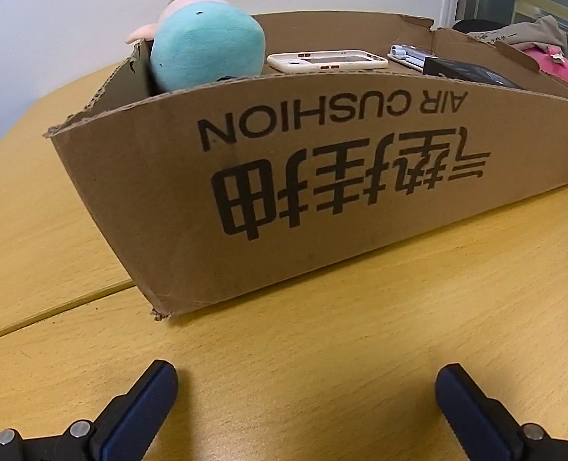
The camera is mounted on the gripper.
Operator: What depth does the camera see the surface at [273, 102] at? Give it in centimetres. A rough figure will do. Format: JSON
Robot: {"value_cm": 7}
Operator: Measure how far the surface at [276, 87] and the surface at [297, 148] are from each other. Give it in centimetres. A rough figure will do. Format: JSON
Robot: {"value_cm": 2}
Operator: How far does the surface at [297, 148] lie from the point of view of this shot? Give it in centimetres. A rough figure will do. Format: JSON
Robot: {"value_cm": 8}
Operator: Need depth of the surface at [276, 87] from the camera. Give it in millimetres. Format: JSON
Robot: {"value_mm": 66}
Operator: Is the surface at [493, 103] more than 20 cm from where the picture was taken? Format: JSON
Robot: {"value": false}
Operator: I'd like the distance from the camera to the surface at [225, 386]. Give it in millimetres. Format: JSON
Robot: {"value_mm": 102}
